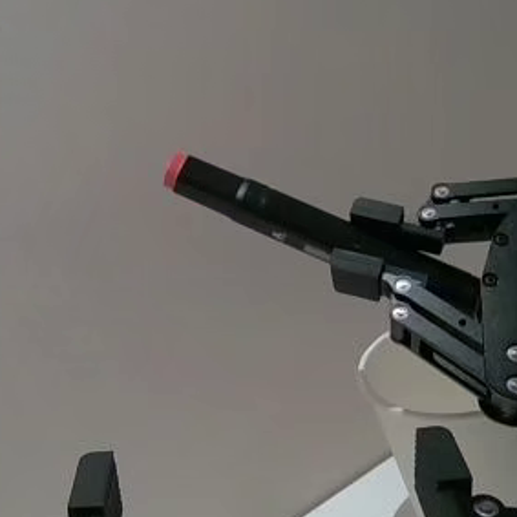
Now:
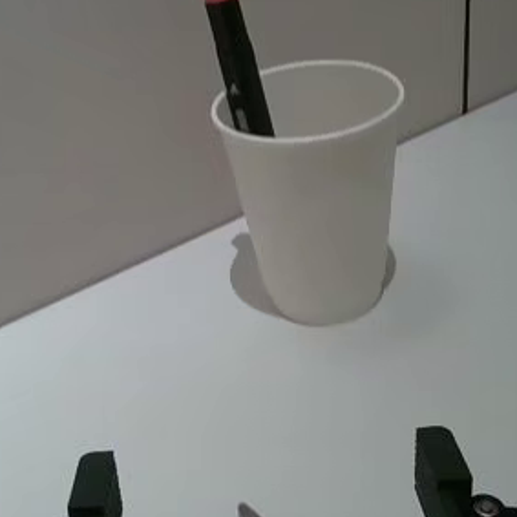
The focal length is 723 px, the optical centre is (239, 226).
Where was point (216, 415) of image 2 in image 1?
out of view
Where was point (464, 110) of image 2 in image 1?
out of view
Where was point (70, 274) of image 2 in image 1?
out of view
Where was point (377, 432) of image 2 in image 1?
out of view
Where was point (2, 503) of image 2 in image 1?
out of view
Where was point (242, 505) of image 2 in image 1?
out of view
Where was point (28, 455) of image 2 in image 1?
out of view
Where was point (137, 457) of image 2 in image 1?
out of view
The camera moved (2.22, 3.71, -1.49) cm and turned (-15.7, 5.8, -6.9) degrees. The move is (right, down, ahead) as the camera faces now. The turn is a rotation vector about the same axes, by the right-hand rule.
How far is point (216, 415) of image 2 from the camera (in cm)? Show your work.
In image 1: out of view, so can't triangulate
Estimated depth ≈ 33.5 cm
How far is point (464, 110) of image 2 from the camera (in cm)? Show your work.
In image 1: out of view, so can't triangulate
Estimated depth ≈ 55.1 cm
